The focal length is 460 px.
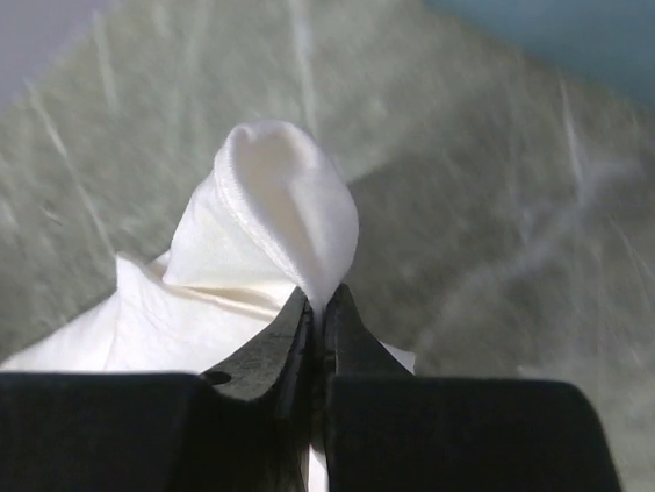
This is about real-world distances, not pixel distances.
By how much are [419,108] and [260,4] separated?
100 mm

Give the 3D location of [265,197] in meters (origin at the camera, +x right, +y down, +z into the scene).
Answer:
(-0.025, -0.020, 0.186)

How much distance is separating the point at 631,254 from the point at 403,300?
0.099 metres

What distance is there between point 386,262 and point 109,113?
0.209m

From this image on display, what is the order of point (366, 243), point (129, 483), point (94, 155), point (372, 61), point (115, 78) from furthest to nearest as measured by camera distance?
1. point (94, 155)
2. point (115, 78)
3. point (366, 243)
4. point (372, 61)
5. point (129, 483)

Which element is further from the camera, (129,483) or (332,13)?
(332,13)

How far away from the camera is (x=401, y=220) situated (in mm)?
216

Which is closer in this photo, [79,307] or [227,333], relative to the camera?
[227,333]

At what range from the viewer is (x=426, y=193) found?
208 mm

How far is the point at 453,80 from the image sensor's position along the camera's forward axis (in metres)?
0.191

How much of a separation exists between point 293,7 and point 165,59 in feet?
0.298

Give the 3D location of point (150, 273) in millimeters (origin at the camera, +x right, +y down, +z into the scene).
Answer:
(-114, 18, 298)

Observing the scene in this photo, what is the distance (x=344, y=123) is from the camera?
8.65 inches

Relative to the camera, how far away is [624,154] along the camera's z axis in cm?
16.7

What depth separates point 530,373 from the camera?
0.202 meters

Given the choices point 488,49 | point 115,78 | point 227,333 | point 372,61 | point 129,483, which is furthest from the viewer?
point 115,78

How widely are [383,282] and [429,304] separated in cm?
2.5

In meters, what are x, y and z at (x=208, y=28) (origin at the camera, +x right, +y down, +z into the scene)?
(-0.065, -0.118, 0.247)

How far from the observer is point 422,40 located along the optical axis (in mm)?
194

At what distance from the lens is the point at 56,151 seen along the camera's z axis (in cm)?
33.5

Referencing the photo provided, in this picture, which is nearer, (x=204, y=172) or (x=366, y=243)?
(x=366, y=243)

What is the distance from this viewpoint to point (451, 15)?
0.610ft

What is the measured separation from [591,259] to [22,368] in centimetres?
46.4
